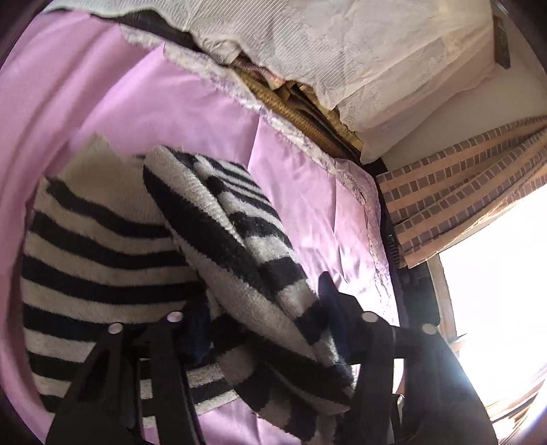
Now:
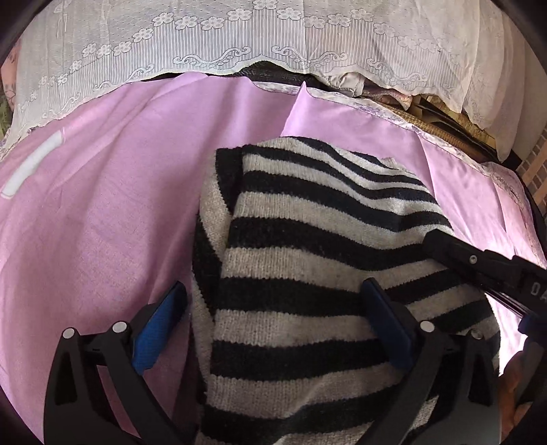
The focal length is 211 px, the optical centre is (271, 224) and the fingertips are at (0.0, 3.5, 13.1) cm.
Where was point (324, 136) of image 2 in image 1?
[148, 106]
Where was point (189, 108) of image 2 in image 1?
[46, 61]
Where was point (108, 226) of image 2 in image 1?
out of view
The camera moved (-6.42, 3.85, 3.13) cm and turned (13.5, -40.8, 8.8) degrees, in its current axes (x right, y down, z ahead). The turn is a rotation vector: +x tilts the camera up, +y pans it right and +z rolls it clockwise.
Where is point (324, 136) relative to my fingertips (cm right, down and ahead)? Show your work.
Same point in image 1: (148, 106)
Lens distortion: too large to triangulate
Depth ≈ 25.8 cm
Right of the camera ≈ 7.1 cm
Down from the camera ≈ -11.7 cm
Offset = (right, down, depth) - fingertips = (7.1, -11.7, 25.8) - (0.0, 3.5, 13.1) = (7.1, -15.2, 12.7) cm
Would the fingertips close on that exact spot? no
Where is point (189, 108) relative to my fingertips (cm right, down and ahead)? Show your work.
Same point in image 1: (46, 61)
Lens distortion: too large to triangulate
Depth ≈ 24.4 cm
Right of the camera ≈ -11.4 cm
Down from the camera ≈ -16.0 cm
Offset = (right, down, depth) - fingertips = (-11.4, -16.0, 24.4) - (0.0, 3.5, 13.1) = (-11.4, -19.5, 11.3) cm
Would the fingertips close on that exact spot? no
